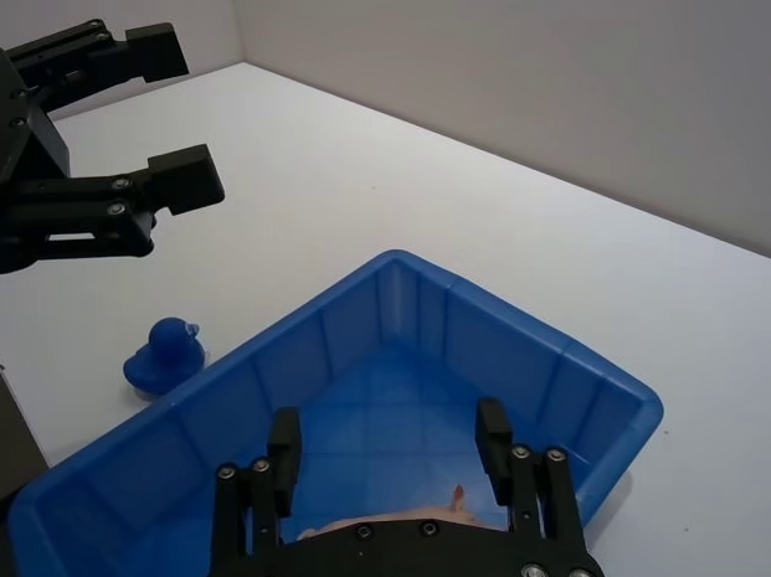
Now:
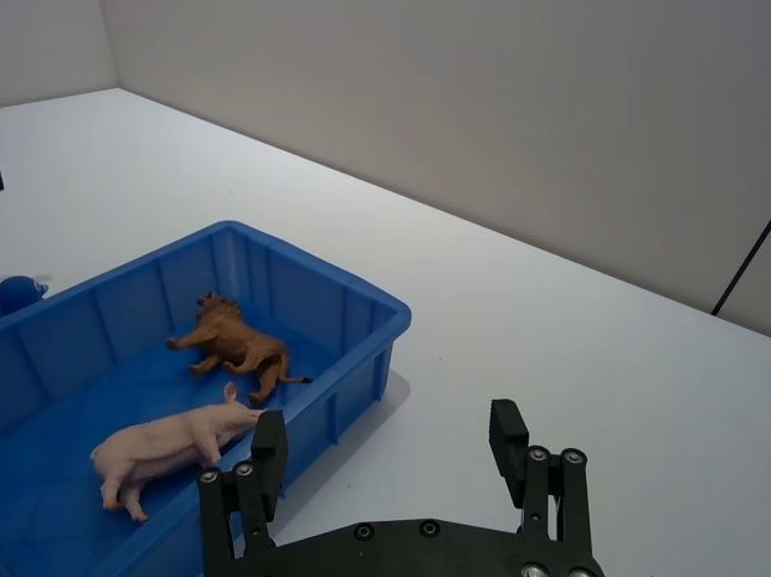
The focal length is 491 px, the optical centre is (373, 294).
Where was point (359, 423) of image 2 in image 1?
hidden
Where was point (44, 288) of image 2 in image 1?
[194, 329]
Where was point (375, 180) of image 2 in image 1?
[542, 165]
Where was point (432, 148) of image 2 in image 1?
[627, 127]
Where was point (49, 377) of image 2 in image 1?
[210, 451]
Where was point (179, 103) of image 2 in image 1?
[310, 79]
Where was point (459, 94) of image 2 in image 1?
[679, 56]
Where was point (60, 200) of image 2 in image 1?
hidden
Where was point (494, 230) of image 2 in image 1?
[709, 231]
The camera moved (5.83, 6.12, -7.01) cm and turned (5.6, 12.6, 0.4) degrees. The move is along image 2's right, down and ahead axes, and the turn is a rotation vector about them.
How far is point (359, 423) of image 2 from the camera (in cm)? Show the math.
Same point in image 1: hidden, so can't triangulate
Depth by eye ≈ 32.7 cm
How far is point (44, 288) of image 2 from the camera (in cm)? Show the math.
Same point in image 1: (194, 329)
Lens distortion: small
Corrected for the turn = (194, 329) rotated by (-5.6, -12.6, -0.4) degrees = (56, 387)
Shift in y = 387 - 288 = 99 px
Pixels from centre = 387 - 294 = 93 px
Depth = (focal length × move down - pixels from centre × move ahead) / shift = (491 × 6.12 - 93 × (-7.01)) / 99 = (3004.92 - (-651.93)) / 99 = 3656.85 / 99 = 36.9 cm
